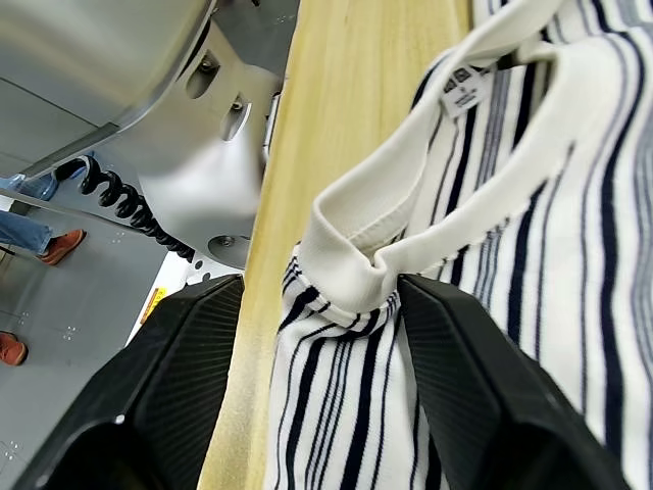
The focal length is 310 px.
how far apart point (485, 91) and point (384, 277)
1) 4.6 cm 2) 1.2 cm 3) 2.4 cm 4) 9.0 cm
4
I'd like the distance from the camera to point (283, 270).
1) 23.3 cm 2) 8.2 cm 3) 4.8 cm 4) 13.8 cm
4
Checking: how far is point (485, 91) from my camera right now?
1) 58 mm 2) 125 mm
2
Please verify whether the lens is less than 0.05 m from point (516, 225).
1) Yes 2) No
2
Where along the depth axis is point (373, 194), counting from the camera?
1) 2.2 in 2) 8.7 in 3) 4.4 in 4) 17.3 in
3
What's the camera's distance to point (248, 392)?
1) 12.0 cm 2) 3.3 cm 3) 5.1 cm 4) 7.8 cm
1
